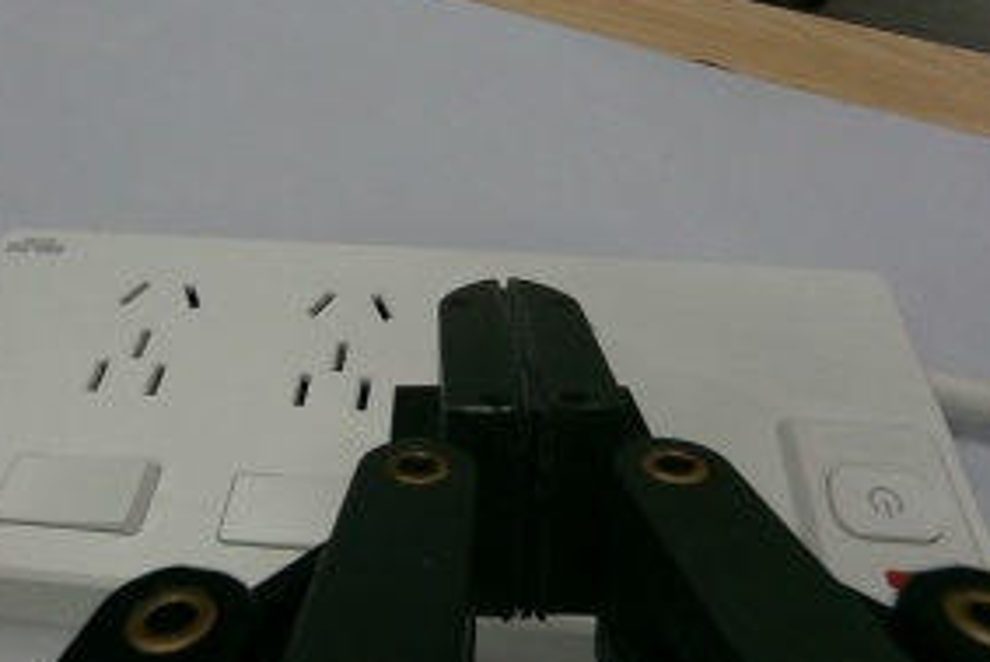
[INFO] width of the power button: 1.8 cm
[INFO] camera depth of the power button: 13.3 cm
